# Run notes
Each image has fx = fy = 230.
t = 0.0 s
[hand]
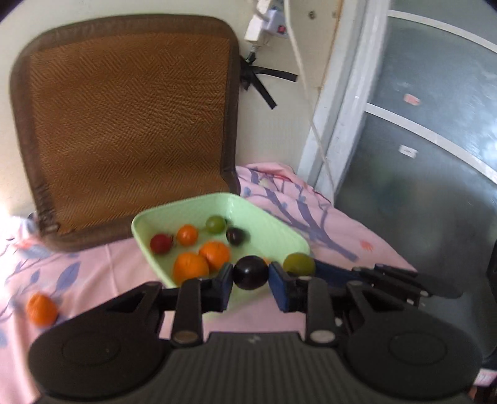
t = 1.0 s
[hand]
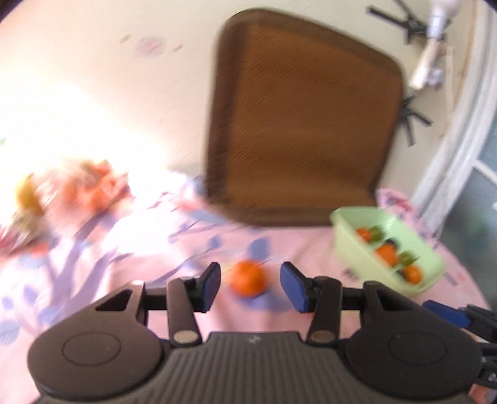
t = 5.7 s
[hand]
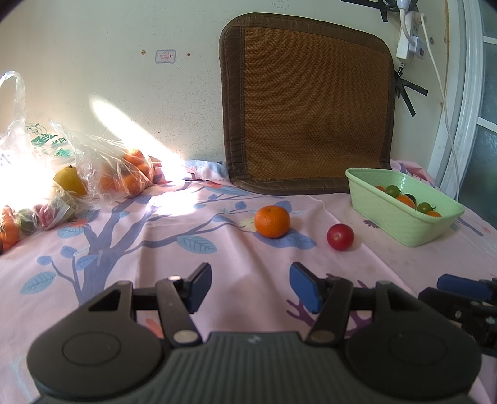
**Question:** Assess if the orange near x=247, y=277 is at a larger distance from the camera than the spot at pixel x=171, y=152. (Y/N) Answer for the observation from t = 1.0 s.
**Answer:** N

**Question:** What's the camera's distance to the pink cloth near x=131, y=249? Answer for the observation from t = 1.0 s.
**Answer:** The depth is 0.223 m.

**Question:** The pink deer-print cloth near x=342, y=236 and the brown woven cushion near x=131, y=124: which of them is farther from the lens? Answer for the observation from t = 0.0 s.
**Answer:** I'd go with the pink deer-print cloth.

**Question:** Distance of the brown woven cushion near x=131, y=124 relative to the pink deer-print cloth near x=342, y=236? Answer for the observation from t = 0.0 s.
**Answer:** Roughly 0.403 m.

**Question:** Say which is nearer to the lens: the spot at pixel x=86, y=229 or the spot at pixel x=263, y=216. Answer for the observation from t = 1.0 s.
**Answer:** Going with the spot at pixel x=86, y=229.

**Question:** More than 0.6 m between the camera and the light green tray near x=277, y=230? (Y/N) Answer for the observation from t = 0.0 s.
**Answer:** N

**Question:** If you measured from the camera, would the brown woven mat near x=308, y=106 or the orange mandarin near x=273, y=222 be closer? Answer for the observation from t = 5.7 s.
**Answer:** The orange mandarin is in front.

